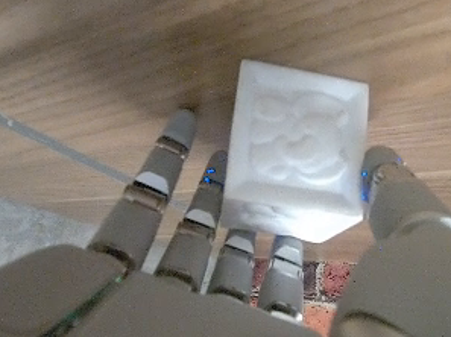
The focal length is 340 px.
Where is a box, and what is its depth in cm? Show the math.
Pixel: (295, 148)
Edges: (230, 144), (360, 161)
Size in pixels = sqrt((360 - 230)^2 + (161 - 144)^2) = 131 px
Actual size: about 4.6 cm
Distance from the camera = focal length * actual size / size in pixels = 340 * 4.6 / 131 = 11.9 cm
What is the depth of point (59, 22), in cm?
12.5
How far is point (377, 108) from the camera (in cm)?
15.4
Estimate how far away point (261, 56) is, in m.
0.125
